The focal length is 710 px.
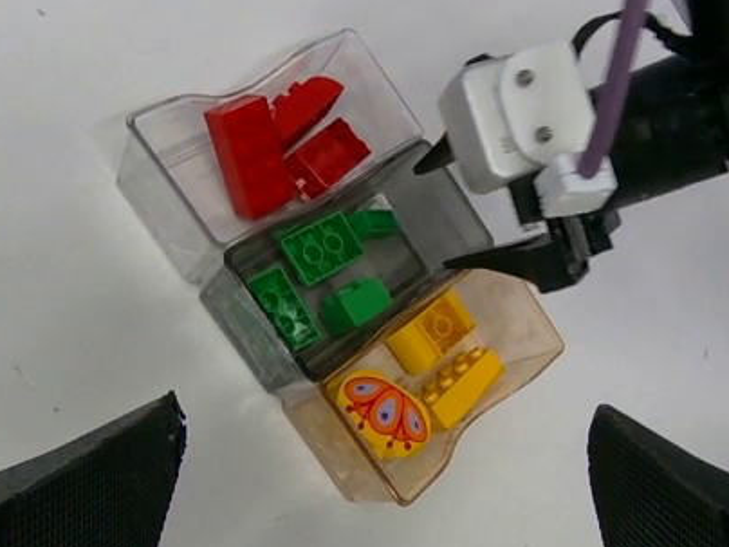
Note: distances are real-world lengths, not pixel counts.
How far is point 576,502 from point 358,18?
389mm

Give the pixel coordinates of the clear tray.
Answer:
[159, 183]

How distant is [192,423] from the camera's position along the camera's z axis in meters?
0.39

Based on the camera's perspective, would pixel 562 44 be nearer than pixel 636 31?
No

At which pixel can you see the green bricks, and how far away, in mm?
(322, 246), 436 mm

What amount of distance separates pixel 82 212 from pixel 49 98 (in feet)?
0.22

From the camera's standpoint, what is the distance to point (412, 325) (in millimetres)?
448

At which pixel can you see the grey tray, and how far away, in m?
(235, 327), 0.394 m

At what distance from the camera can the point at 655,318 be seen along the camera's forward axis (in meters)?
0.59

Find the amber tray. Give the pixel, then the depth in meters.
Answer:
(529,354), 0.464 meters

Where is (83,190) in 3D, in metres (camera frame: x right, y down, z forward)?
(-0.153, -0.045, 0.401)

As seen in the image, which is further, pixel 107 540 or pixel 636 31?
pixel 636 31

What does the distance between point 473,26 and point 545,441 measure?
0.34 m

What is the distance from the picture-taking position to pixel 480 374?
1.464 ft

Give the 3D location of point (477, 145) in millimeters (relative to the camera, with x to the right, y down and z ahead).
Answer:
(39, -44, 246)

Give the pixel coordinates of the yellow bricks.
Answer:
[439, 336]

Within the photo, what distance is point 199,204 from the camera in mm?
430

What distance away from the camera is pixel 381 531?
417mm

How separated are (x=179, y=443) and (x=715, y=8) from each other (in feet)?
0.77

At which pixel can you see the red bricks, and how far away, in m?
[267, 156], 0.418 m

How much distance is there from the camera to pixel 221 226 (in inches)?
17.00

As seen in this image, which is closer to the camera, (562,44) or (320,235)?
(562,44)

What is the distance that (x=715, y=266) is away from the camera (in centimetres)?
66.0
